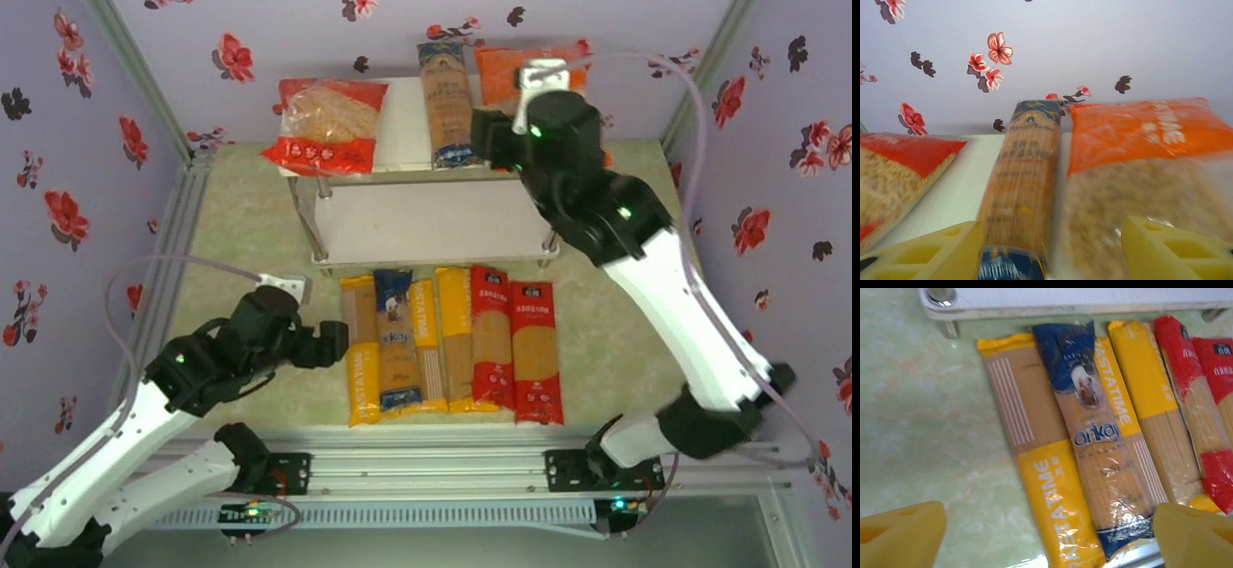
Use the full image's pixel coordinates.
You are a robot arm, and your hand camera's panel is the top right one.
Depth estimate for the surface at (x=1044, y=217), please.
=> 0.207 meters.
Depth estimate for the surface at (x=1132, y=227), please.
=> 0.080 meters.
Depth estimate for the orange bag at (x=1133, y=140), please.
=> 0.225 meters.
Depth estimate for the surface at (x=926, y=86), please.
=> 0.578 meters.
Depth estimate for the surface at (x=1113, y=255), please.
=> 0.170 meters.
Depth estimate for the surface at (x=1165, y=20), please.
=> 0.400 meters.
